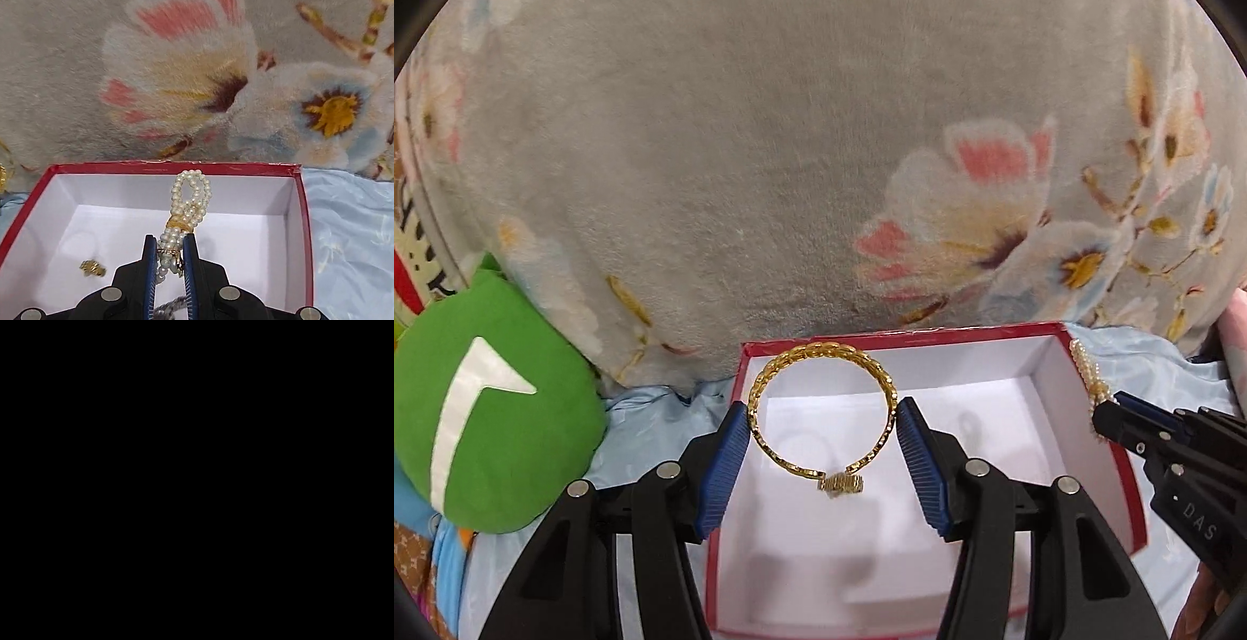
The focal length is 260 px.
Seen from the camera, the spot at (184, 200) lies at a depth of 6.2in.
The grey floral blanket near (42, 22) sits 8.3in from the camera.
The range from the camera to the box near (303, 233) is 8.5in.
